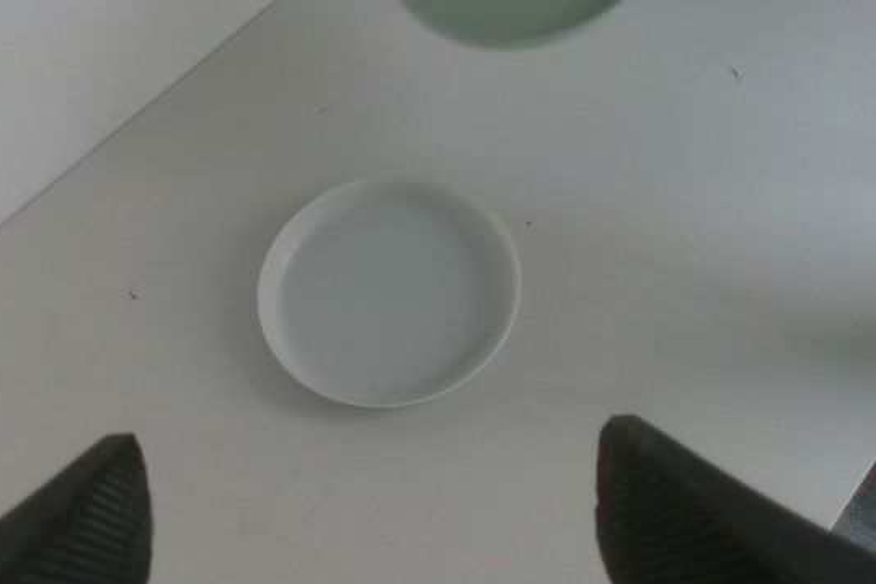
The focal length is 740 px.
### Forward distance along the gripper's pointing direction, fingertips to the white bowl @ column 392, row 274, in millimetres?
approximately 422 mm

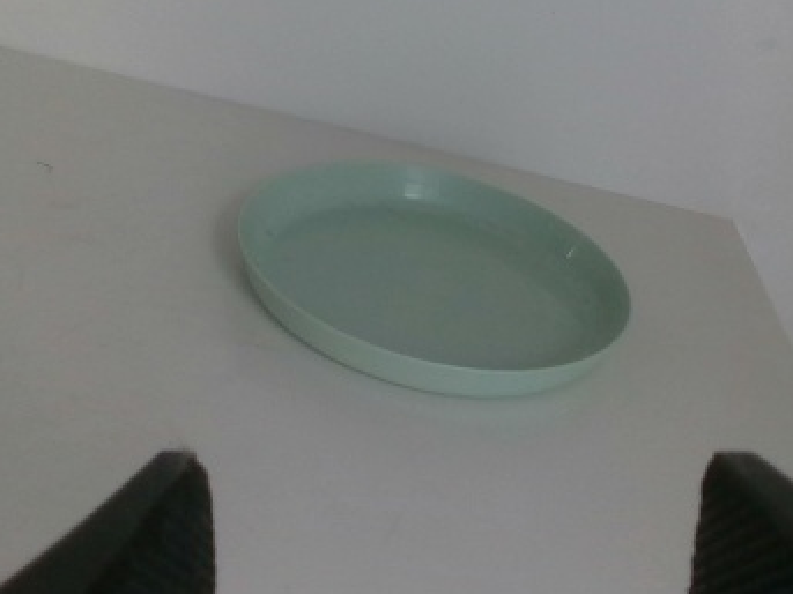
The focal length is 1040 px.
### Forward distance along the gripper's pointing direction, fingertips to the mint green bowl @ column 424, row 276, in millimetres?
approximately 372 mm

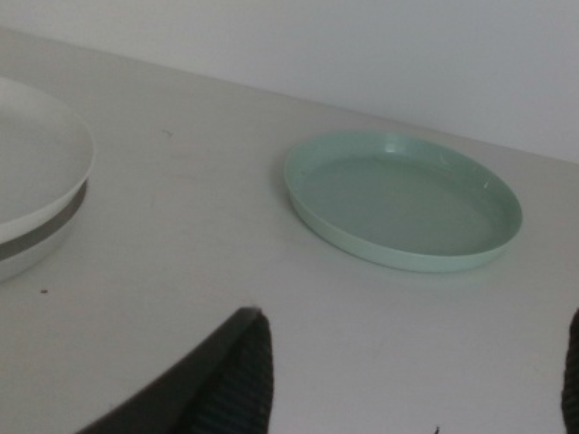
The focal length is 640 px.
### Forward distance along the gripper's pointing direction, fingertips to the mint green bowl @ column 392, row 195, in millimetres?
approximately 378 mm

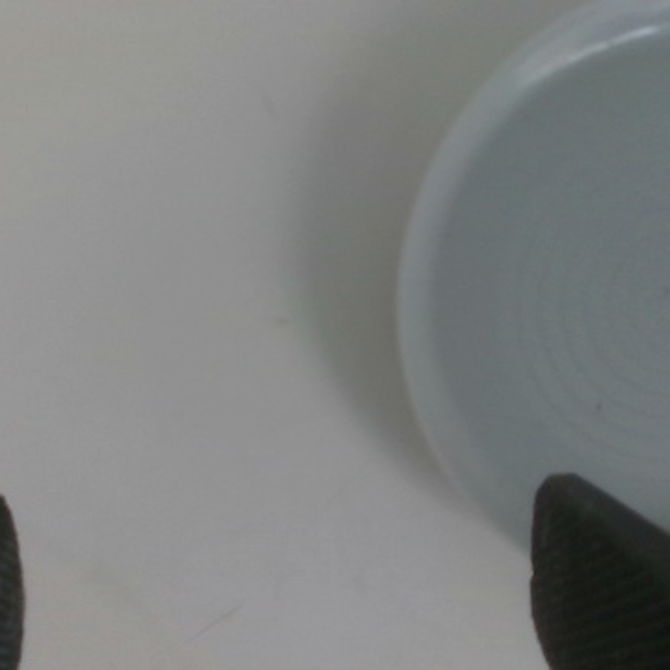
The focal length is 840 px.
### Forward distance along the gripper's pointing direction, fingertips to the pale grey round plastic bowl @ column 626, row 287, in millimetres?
approximately 139 mm

